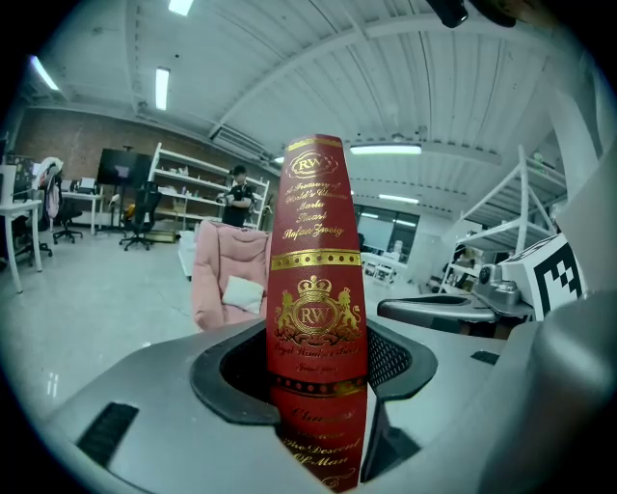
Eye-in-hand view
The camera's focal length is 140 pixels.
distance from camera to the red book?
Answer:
The camera is 0.08 meters from the red book.
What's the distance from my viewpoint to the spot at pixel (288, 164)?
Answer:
The camera is 0.11 meters from the spot at pixel (288, 164).
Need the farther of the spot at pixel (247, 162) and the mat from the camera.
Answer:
I'd need a view that shows the mat, and this one doesn't.
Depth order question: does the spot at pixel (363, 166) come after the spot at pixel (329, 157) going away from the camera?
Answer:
yes
